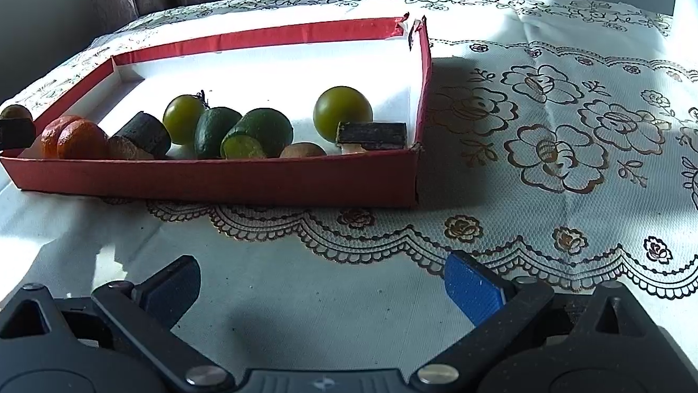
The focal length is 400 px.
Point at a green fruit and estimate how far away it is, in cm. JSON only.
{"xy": [340, 104], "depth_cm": 22.2}
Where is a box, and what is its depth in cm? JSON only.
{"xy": [280, 69], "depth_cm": 33.5}
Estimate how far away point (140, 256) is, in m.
0.188
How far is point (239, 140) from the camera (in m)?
0.208
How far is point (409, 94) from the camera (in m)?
0.273
